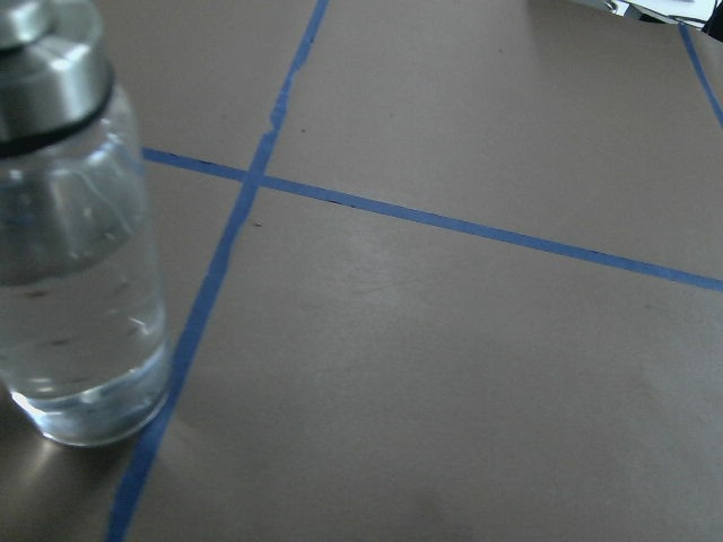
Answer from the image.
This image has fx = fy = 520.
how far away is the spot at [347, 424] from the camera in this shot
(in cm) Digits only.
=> 24.3
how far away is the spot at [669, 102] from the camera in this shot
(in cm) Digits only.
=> 50.2
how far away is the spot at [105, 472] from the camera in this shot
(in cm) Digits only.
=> 21.0
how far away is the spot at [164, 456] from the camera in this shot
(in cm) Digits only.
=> 21.8
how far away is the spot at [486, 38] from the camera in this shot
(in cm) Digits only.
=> 50.4
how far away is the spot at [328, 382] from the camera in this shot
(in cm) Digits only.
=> 25.4
